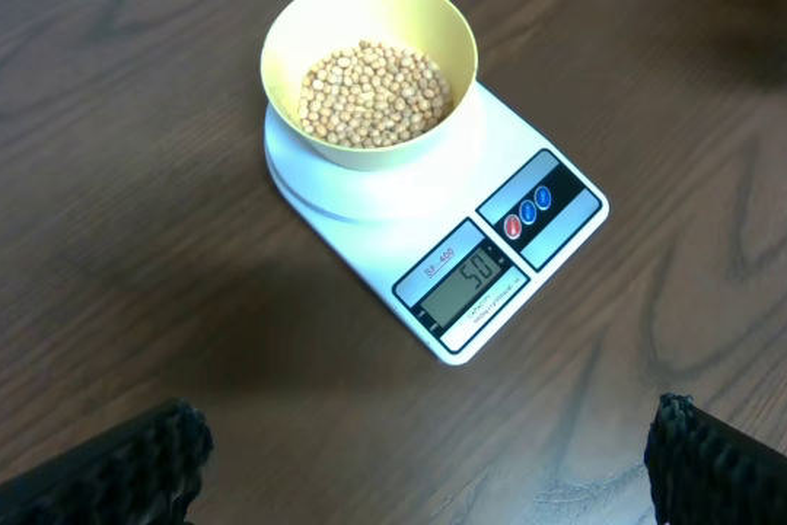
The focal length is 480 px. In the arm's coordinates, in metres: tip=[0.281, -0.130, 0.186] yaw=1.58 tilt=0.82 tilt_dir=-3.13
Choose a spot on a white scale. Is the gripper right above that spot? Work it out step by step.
White scale: pixel (455, 228)
Where the gripper would land: (426, 439)
Offset right in the picture ≈ 0.016 m
Offset up in the picture ≈ 0.122 m
Picture right, in the arm's axes = (cos(yaw), sin(yaw)) = (cos(1.58), sin(1.58)) = (-0.009, 1.000)
Picture up, in the arm's axes = (-sin(yaw), cos(yaw)) = (-1.000, -0.009)
Move = offset right × picture right + offset up × picture up = 0.016 × (-0.009, 1.000) + 0.122 × (-1.000, -0.009) = (-0.122, 0.015) m
Goal = tip + move = (0.281, -0.130) + (-0.122, 0.015) = (0.159, -0.115) m
Distance to move = √((-0.122)² + 0.015²) = 0.123 m
Lined up (within 0.02 m)? 0.123 ≥ 0.02, so no
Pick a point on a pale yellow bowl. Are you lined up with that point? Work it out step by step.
Pale yellow bowl: pixel (319, 26)
Where the gripper would land: (426, 439)
Offset right in the picture ≈ -0.069 m
Offset up in the picture ≈ 0.234 m
Picture right, in the arm's axes = (cos(yaw), sin(yaw)) = (cos(1.58), sin(1.58)) = (-0.009, 1.000)
Picture up, in the arm's axes = (-sin(yaw), cos(yaw)) = (-1.000, -0.009)
Move = offset right × picture right + offset up × picture up = -0.069 × (-0.009, 1.000) + 0.234 × (-1.000, -0.009) = (-0.233, -0.071) m
Goal = tip + move = (0.281, -0.130) + (-0.233, -0.071) = (0.048, -0.201) m
Distance to move = √((-0.233)² + (-0.071)²) = 0.244 m
Lined up (within 0.02 m)? 0.244 ≥ 0.02, so no
